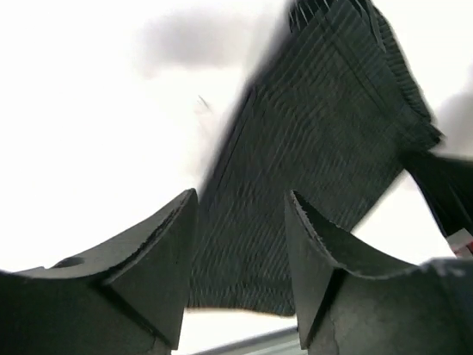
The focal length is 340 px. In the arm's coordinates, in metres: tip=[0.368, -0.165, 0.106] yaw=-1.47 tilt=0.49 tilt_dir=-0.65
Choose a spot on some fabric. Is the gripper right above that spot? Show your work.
Fabric: at (328, 115)
Where the gripper would land: (201, 116)
Offset right in the picture ≈ 0.095 m
Offset up in the picture ≈ -0.012 m
Picture right, in the arm's axes = (cos(yaw), sin(yaw)) = (cos(-1.47), sin(-1.47)) = (0.101, -0.995)
Picture up, in the arm's axes = (-sin(yaw), cos(yaw)) = (0.995, 0.101)
Move = offset right × picture right + offset up × picture up = 0.095 × (0.101, -0.995) + (-0.012) × (0.995, 0.101) = (-0.002, -0.096) m
Target = tip + move = (0.368, -0.165) + (-0.002, -0.096) = (0.366, -0.261) m
Length of the move = √((-0.002)² + (-0.096)²) = 0.096 m
Lined up (within 0.02 m)? 0.096 ≥ 0.02, so no
